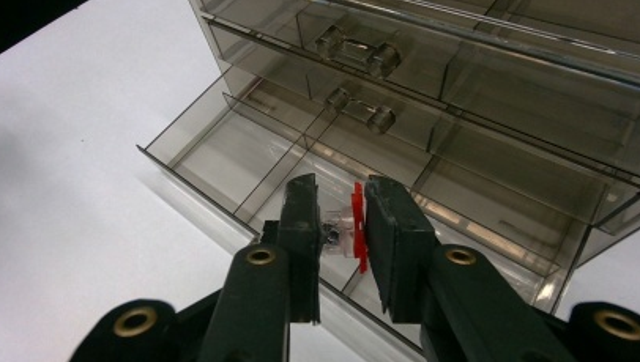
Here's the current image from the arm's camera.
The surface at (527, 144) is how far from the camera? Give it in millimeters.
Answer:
Roughly 127mm from the viewpoint.
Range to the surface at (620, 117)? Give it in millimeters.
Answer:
The depth is 101mm.
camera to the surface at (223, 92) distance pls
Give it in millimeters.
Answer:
Close to 233mm.
